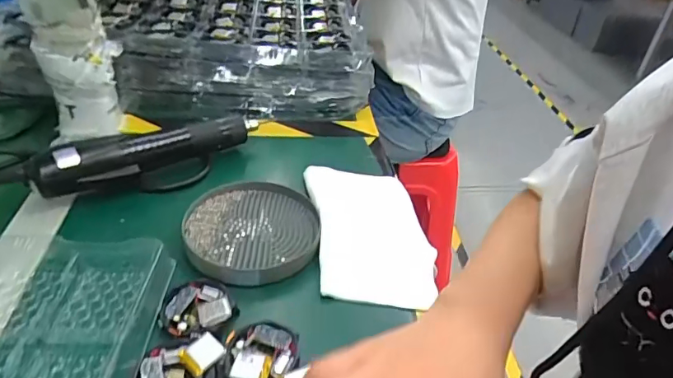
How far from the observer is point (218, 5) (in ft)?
2.419

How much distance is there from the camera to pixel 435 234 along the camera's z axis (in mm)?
1186

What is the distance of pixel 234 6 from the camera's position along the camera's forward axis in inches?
29.08

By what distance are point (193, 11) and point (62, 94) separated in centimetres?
25.8

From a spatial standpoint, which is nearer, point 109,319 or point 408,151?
point 109,319

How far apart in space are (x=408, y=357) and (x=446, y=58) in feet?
2.495

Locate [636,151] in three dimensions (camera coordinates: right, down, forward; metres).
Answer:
(0.145, -0.018, 0.226)

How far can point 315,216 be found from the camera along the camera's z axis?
17.49 inches

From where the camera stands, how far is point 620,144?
22.9cm

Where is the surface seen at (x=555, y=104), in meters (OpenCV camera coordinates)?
(1.115, -0.432, 2.389)

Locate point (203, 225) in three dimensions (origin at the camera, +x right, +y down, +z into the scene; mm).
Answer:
(-114, 31, 417)

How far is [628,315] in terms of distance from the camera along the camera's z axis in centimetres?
21.9

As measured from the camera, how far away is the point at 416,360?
0.804 ft

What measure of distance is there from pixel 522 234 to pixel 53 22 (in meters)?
0.462

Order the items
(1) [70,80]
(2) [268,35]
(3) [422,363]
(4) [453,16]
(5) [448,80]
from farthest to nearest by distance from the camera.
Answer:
(5) [448,80], (4) [453,16], (2) [268,35], (1) [70,80], (3) [422,363]

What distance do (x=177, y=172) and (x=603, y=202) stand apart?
0.386 meters

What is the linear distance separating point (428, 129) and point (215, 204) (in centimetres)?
63.3

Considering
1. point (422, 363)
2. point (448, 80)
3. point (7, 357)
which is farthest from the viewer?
point (448, 80)

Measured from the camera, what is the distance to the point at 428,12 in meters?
0.807

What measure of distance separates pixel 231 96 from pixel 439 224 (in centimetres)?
72.7

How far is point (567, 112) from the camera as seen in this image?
2377 mm

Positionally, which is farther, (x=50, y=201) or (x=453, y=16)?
(x=453, y=16)

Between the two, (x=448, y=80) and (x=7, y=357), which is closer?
(x=7, y=357)
